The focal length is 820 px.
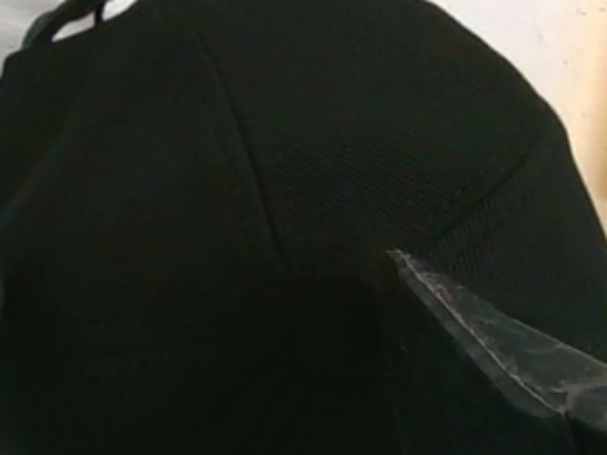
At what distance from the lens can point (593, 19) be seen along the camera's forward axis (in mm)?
553

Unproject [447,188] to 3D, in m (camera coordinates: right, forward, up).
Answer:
(0.028, 0.168, 0.008)

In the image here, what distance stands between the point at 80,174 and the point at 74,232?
0.041ft

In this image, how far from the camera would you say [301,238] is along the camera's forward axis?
0.155 meters

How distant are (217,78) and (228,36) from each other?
1.1cm

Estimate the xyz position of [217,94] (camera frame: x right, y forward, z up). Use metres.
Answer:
(-0.017, 0.162, 0.026)

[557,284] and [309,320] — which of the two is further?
[557,284]

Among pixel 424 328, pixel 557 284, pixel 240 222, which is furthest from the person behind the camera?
pixel 557 284

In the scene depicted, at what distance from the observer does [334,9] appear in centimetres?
17.7

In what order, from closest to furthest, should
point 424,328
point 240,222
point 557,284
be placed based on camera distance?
1. point 424,328
2. point 240,222
3. point 557,284

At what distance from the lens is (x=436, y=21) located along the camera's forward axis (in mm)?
184

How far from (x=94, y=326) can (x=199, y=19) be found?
0.221 ft

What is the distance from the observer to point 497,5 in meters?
0.523

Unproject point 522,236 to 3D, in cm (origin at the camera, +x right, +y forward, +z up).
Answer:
(4.4, 17.3, -0.2)

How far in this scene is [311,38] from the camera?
172 mm

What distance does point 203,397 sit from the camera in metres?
0.158

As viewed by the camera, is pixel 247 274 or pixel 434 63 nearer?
pixel 247 274

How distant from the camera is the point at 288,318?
0.511 feet

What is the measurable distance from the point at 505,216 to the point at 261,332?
0.056 m

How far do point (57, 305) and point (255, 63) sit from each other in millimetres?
63

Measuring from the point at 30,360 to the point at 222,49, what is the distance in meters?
0.074

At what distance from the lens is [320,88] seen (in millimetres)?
166
